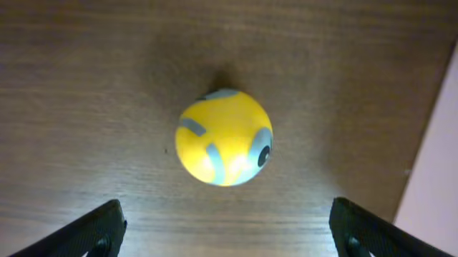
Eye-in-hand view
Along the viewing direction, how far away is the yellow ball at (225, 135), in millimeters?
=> 118 mm
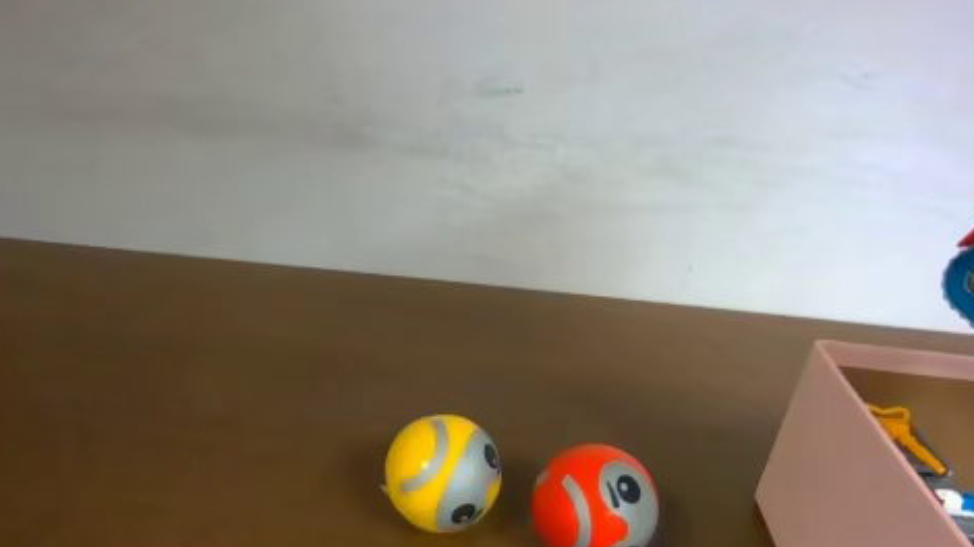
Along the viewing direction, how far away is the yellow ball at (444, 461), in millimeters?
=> 321 mm
